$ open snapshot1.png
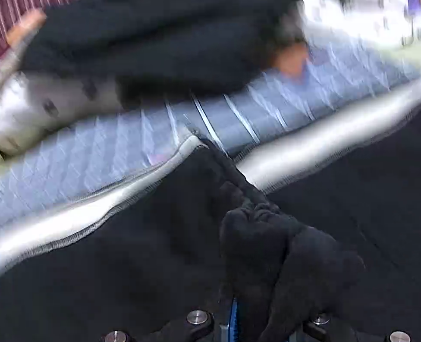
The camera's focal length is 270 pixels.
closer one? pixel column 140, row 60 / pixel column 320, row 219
Pixel column 320, row 219

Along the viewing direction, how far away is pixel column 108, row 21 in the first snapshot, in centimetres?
Approximately 38.0 centimeters

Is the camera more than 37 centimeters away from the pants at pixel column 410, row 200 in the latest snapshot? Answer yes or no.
No

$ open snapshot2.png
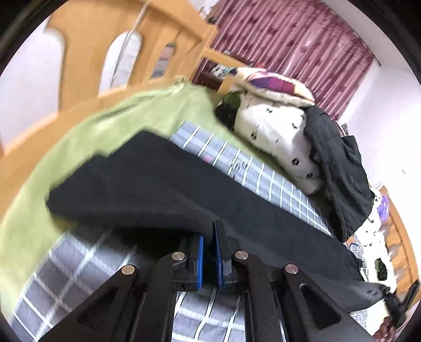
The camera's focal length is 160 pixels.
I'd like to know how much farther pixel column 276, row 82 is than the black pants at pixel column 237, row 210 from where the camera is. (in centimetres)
Approximately 14.4 centimeters

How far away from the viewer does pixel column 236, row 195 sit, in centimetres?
Approximately 33.0 centimeters

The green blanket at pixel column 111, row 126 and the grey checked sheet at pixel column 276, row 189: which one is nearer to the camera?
The green blanket

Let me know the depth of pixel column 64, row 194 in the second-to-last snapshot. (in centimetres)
Approximately 32.4 centimeters

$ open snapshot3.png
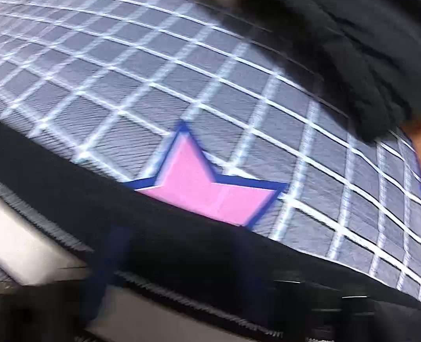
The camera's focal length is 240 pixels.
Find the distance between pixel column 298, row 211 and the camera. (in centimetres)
Approximately 14.2 centimeters

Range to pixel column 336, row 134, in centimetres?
Approximately 18.5 centimeters

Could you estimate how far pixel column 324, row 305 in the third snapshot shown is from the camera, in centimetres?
Approximately 6.9 centimeters

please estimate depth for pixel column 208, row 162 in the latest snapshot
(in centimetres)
Approximately 14.6 centimeters

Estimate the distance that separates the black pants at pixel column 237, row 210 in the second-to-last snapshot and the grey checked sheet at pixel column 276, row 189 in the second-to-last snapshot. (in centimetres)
Approximately 18.8 centimeters

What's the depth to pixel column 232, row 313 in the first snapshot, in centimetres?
Approximately 7.9 centimeters

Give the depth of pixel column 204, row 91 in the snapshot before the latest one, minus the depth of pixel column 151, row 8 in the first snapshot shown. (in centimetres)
36.4 centimeters

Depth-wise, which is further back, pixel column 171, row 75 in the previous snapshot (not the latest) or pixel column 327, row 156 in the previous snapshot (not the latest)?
Pixel column 171, row 75 in the previous snapshot (not the latest)

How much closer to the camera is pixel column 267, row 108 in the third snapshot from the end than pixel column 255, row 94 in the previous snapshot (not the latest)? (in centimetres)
15.9 centimeters

